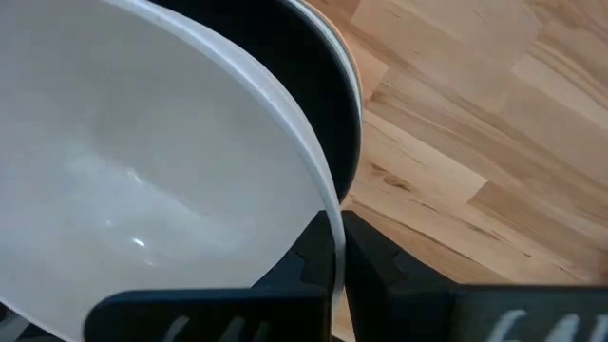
How far from the camera would you say the spot at (179, 110) is in inches? Digits only.
5
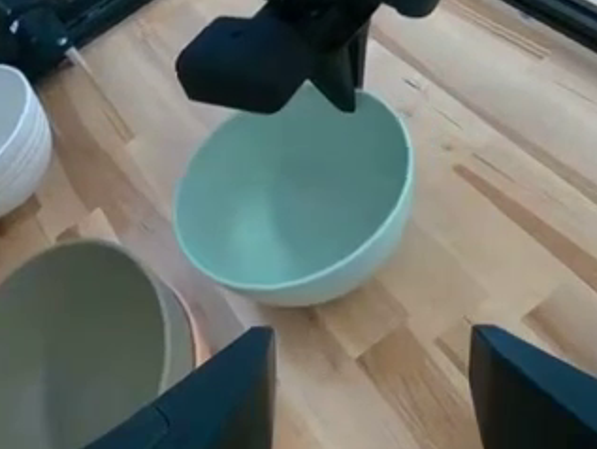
How far from the camera would you say the spot at (6, 236) is in inches? Digits only.
21
